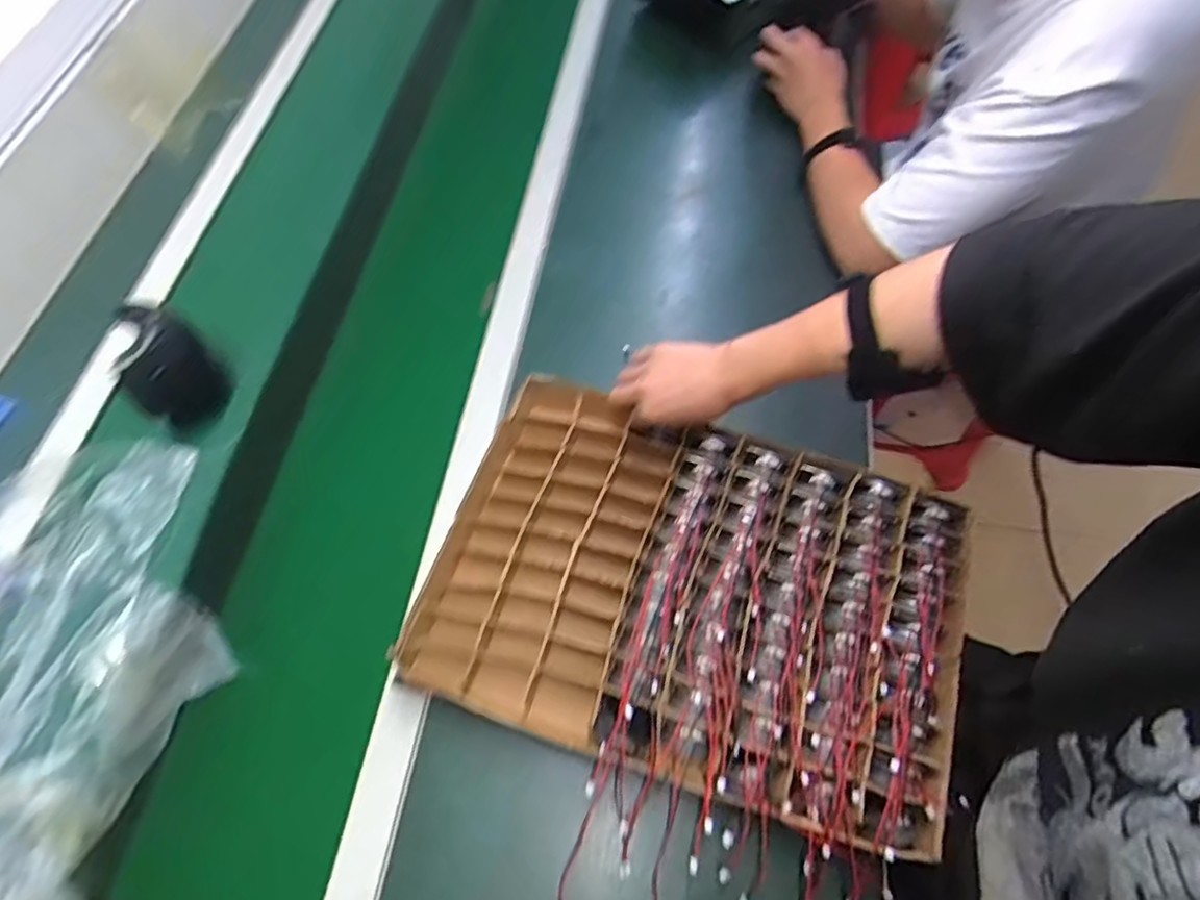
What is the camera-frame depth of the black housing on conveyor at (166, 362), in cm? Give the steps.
Edge pixels: (114, 311), (215, 420)
True span across the line of sight ≈ 15.9 cm
Apparent span = sqrt((215 - 114)^2 + (420 - 311)^2) = 149 px
Focal length ≈ 670 px
Depth = focal length * true span / apparent span = 670 * 15.9 / 149 = 71.5 cm
